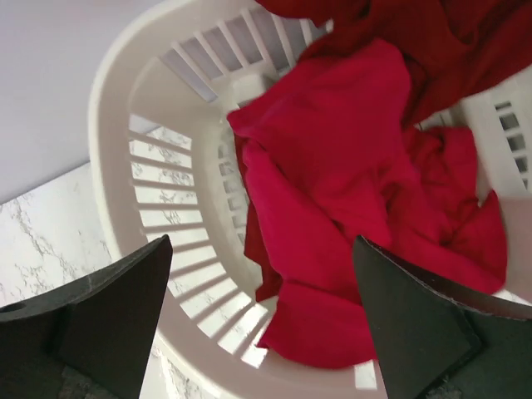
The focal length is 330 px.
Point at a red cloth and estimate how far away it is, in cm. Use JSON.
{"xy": [333, 169], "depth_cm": 24.0}
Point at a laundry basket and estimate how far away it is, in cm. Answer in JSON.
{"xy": [193, 60], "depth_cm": 30.2}
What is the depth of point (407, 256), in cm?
29.6
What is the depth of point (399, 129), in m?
0.247
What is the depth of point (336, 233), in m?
0.253
